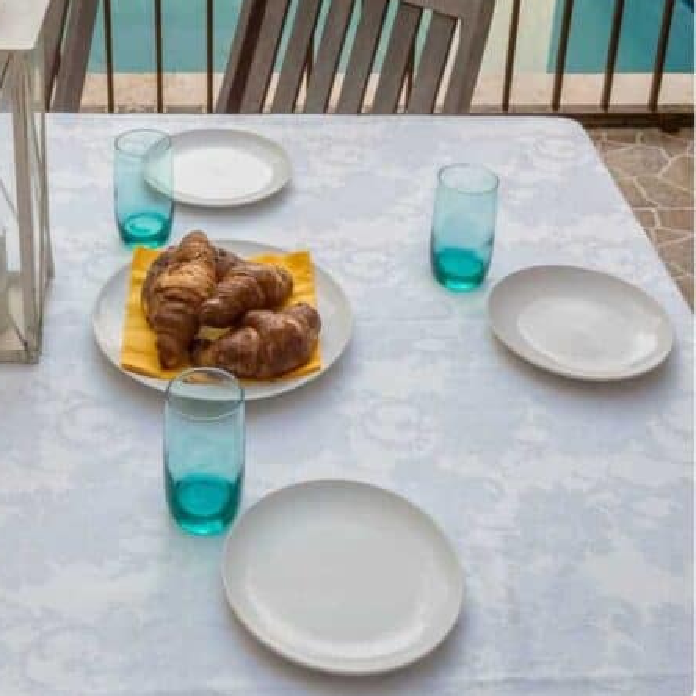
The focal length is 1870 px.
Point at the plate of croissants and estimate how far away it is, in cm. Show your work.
Pixel: (221, 314)
Edges: (93, 311), (350, 320)
Size in the image = √((350 − 93)² + (320 − 311)²) = 257 px
True size ≈ 25.3 cm
Distance = focal length × true size / size in the image = 1870 × 25.3 / 257 = 184.1 cm
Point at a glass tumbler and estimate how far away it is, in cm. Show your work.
Pixel: (204, 449)
Edges: (203, 535), (204, 367)
Size in the image = √((204 − 203)² + (535 − 367)²) = 168 px
True size ≈ 14.6 cm
Distance = focal length × true size / size in the image = 1870 × 14.6 / 168 = 162.5 cm
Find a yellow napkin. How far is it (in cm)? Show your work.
Pixel: (145, 336)
Edges: (124, 328), (315, 295)
Size in the image = √((315 − 124)² + (328 − 295)²) = 194 px
True size ≈ 19.4 cm
Distance = focal length × true size / size in the image = 1870 × 19.4 / 194 = 187.0 cm
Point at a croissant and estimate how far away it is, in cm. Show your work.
Pixel: (179, 295)
Edges: (162, 366), (193, 232)
Size in the image = √((193 − 162)² + (366 − 232)²) = 138 px
True size ≈ 13.4 cm
Distance = focal length × true size / size in the image = 1870 × 13.4 / 138 = 181.6 cm
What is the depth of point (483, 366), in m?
1.849
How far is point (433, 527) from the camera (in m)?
1.626
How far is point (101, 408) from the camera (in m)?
1.783
